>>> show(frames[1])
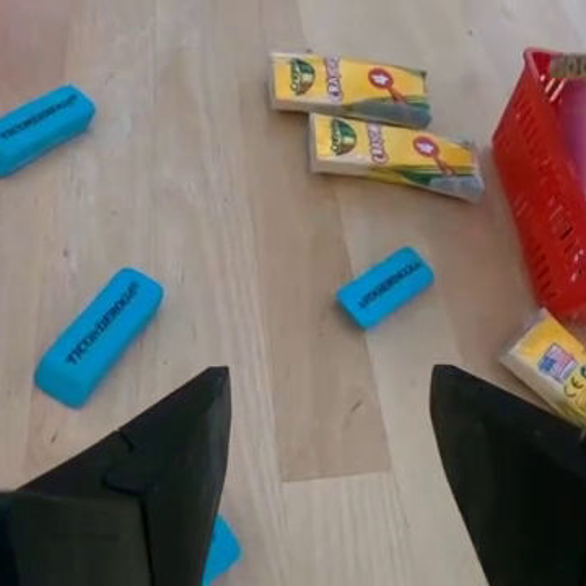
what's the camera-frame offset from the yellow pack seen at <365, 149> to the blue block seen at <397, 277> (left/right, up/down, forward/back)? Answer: 0.012 metres to the right, 0.068 metres down, 0.022 metres back
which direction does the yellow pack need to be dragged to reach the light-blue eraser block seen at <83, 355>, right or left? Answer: left
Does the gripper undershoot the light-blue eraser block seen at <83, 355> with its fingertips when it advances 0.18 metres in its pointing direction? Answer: no
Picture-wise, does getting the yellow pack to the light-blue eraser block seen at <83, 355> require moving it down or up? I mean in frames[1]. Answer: down
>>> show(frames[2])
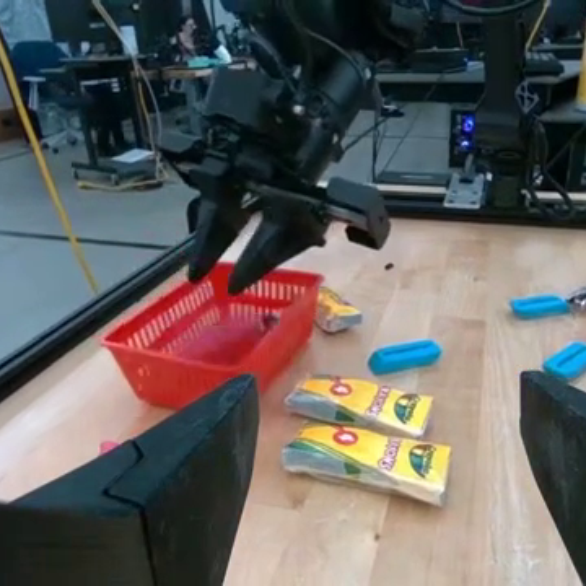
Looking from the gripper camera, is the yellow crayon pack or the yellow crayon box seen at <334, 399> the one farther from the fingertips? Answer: the yellow crayon box
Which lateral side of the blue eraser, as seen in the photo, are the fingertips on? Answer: left
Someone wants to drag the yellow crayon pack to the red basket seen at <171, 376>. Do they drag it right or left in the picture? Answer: left
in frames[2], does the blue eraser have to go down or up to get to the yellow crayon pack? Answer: down
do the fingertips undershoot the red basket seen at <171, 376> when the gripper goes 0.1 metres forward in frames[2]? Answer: yes
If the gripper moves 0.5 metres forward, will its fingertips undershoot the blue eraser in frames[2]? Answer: no
